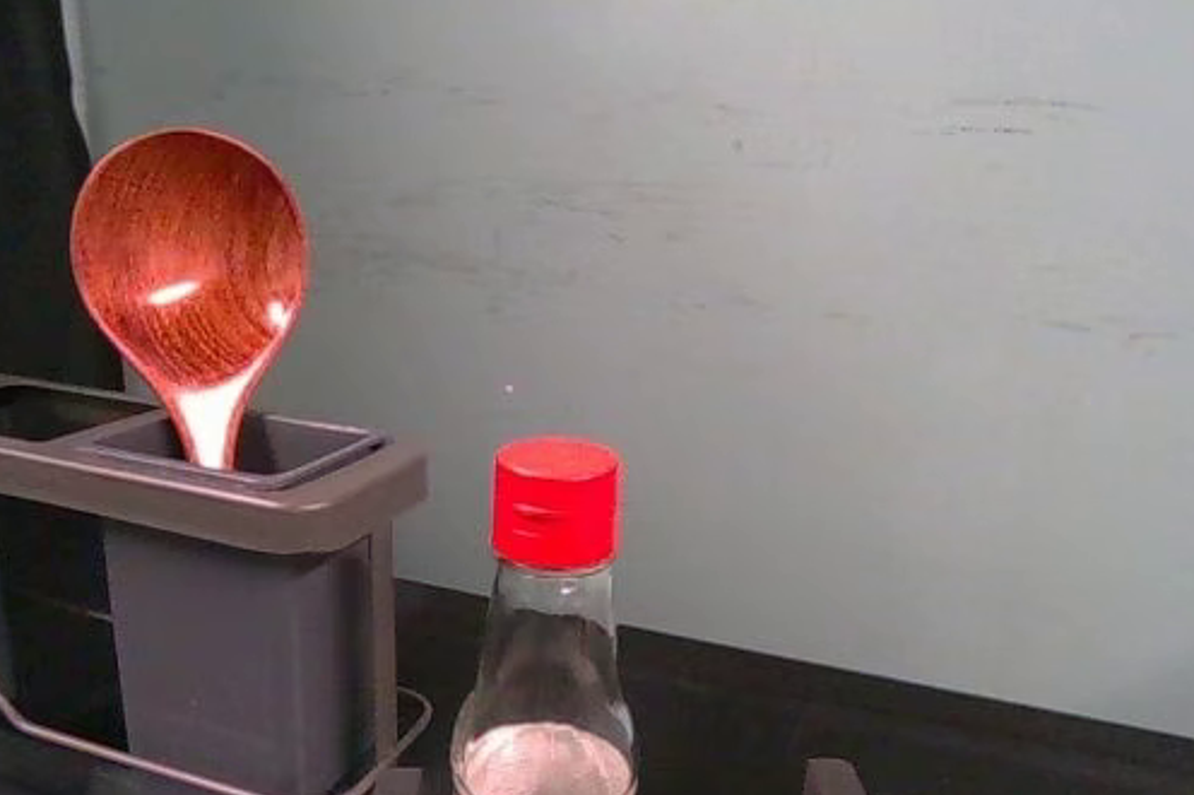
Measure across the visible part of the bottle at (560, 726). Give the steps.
True size ≈ 4.4 cm
Edges: (456, 726), (634, 726)
Size in the image = 634 - 456 = 178 px
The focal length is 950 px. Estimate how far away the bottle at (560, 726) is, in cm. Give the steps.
Distance = focal length × true size / size in the image = 950 × 4.4 / 178 = 23.5 cm
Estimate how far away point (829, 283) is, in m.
0.71
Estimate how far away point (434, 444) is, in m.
0.87
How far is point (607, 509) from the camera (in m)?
0.21
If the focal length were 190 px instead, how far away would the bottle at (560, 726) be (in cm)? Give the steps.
Distance = focal length × true size / size in the image = 190 × 4.4 / 178 = 4.7 cm
